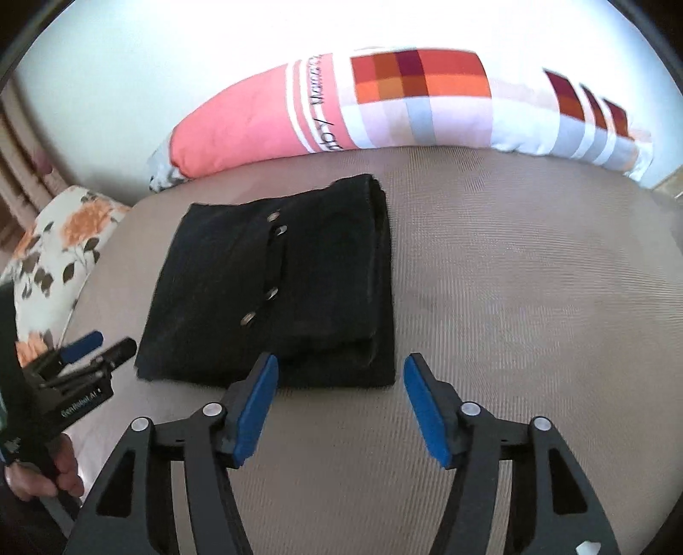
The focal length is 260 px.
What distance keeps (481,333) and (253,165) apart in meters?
0.486

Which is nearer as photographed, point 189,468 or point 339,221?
point 189,468

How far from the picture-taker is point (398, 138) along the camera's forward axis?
14.75 inches

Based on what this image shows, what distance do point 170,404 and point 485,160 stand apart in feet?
1.750

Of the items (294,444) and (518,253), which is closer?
(294,444)

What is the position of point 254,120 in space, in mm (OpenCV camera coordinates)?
(-159, -310, 385)

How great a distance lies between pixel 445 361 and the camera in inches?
7.84

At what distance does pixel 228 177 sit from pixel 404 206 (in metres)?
0.366

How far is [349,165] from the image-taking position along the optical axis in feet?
1.214

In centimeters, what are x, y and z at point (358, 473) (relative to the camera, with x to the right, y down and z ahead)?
(1.4, 14.3, 16.9)

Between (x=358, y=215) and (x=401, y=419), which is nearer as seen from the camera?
(x=401, y=419)

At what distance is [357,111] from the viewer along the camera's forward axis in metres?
0.336

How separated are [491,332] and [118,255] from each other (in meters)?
0.730

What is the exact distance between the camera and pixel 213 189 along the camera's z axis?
451 mm

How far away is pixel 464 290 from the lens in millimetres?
226

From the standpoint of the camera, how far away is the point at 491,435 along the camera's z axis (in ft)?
0.201

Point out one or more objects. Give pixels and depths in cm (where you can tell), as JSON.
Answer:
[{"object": "pants", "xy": [278, 278]}, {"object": "mat", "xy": [534, 278], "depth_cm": 21.1}, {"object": "floral pillow", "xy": [64, 239]}]

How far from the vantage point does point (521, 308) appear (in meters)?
0.201
